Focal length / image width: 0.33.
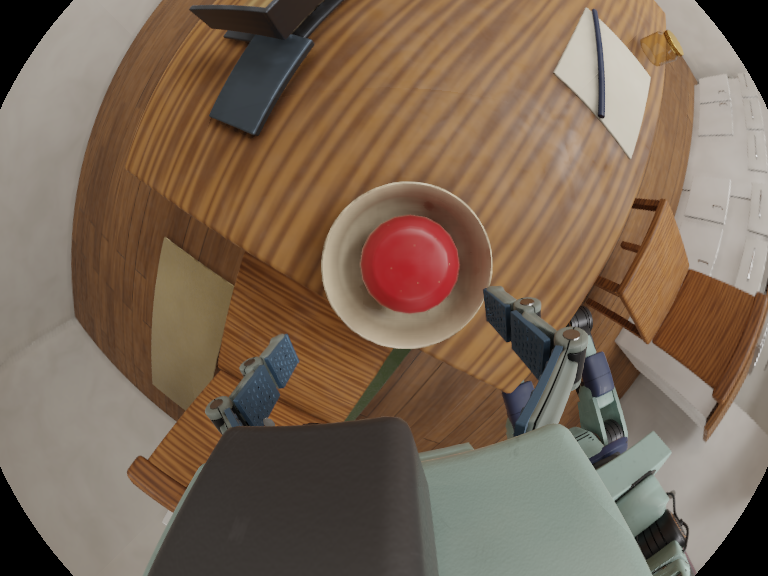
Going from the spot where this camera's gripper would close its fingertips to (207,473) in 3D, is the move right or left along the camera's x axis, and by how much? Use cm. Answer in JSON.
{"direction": "left", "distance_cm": 2.6}

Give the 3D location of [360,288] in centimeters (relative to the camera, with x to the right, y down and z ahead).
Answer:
(-2.7, 0.1, 29.4)

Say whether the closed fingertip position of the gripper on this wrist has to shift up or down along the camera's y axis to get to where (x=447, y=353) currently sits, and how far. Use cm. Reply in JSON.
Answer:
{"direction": "down", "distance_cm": 6.3}

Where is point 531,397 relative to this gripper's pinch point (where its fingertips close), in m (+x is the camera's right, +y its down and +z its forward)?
(0.046, 0.007, -0.103)

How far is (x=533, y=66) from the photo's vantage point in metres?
0.211

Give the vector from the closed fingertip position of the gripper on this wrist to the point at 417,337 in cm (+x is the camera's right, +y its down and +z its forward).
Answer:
(3.7, 2.9, 11.5)

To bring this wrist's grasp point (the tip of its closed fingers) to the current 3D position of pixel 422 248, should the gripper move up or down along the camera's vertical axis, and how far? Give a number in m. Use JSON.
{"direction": "up", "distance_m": 0.064}

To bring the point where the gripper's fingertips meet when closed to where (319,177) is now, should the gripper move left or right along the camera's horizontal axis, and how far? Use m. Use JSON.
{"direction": "left", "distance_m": 0.076}

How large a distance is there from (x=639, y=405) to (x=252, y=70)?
8.746 ft

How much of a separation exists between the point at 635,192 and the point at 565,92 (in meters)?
0.203

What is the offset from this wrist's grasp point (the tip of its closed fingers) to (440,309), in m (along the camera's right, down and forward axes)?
(0.066, -0.002, 0.127)

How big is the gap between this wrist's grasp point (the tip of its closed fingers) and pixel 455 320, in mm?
134

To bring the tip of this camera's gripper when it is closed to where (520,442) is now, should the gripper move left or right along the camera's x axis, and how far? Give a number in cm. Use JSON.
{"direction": "right", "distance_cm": 2.5}

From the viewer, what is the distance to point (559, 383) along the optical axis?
2.86 inches

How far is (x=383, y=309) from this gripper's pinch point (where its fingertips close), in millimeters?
131

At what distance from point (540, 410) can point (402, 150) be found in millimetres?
278

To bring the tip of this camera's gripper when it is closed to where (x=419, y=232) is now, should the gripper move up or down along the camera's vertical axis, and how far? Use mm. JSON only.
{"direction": "up", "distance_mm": 79}

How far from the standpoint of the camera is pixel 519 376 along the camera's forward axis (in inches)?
13.87

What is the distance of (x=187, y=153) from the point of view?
0.251 m

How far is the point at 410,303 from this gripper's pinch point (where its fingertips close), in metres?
0.074
